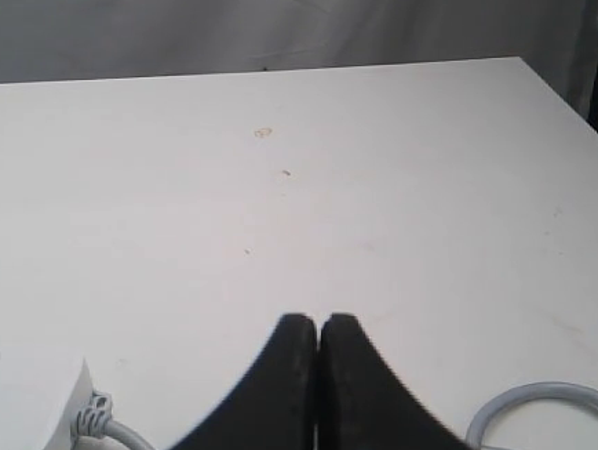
Length of the straight line joining the point at (441, 89) and the point at (538, 100) (centimetres)?
9 cm
Is the point at (538, 100) set back farther from the camera than the point at (405, 250)?
yes
What's the depth to the point at (404, 331) (centimetres)?
38 cm
The point at (427, 395) is how far from the point at (554, 267) (centimetres)?
14 cm
is the point at (441, 89) more distant from the lens than the point at (132, 200)
yes
